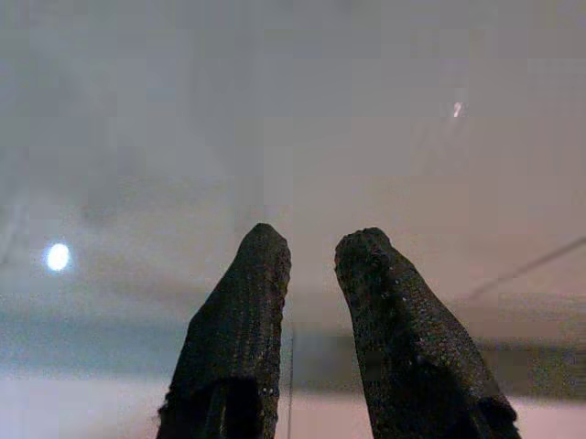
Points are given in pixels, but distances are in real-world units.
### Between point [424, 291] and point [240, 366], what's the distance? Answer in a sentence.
A string stretched from point [424, 291] to point [240, 366] would measure 0.038 m.

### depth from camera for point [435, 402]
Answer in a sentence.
From the viewpoint of this photo, point [435, 402] is 0.058 m away.

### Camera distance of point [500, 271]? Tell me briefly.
Point [500, 271] is at a depth of 0.241 m.

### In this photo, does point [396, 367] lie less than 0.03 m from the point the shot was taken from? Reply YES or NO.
NO

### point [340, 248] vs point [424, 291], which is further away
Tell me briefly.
For point [340, 248] versus point [424, 291], the deeper object is point [340, 248].

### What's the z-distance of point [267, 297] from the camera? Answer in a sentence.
In this image, the depth of point [267, 297] is roughly 0.070 m.

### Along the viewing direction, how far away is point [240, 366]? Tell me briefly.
The distance between the lens and point [240, 366] is 0.058 m.

